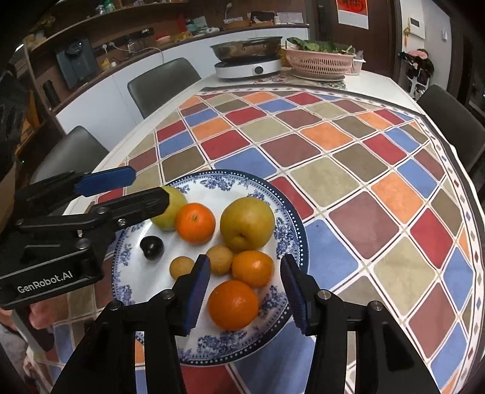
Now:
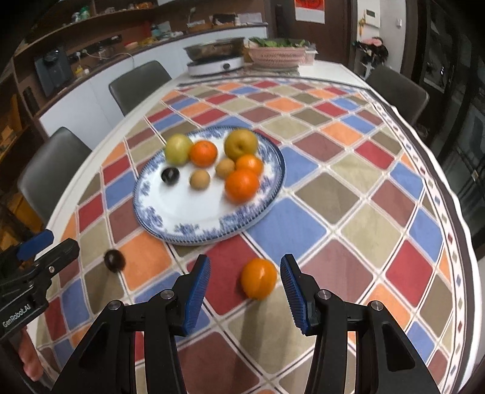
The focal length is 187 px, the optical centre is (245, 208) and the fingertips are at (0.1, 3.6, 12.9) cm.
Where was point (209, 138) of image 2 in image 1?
[212, 190]
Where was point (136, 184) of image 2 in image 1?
[118, 243]
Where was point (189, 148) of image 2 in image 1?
[178, 212]
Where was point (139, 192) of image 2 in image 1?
[119, 257]
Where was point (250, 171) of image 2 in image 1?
[248, 289]
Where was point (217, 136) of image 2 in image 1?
[223, 187]
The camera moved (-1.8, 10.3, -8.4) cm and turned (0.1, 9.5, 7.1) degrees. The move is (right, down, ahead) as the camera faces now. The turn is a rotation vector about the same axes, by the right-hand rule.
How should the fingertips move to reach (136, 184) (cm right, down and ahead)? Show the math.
In image 1: (118, 243)
Lens distortion: too large to triangulate
Estimated depth ≈ 24.9 cm
Right of the camera ≈ -16.5 cm
Down from the camera ≈ -3.7 cm
From the fingertips = (right, down, depth) − fingertips = (-16.5, -3.7, 24.9) − (0.1, 3.6, 12.9) = (-16.6, -7.3, 12.0) cm
Is that point where the fingertips would close? no
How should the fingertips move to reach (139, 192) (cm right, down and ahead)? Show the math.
In image 1: (119, 257)
Lens distortion: too large to triangulate
Estimated depth ≈ 24.0 cm
Right of the camera ≈ -15.4 cm
Down from the camera ≈ -2.3 cm
From the fingertips = (right, down, depth) − fingertips = (-15.4, -2.3, 24.0) − (0.1, 3.6, 12.9) = (-15.5, -5.9, 11.1) cm
Is that point where the fingertips would close? no
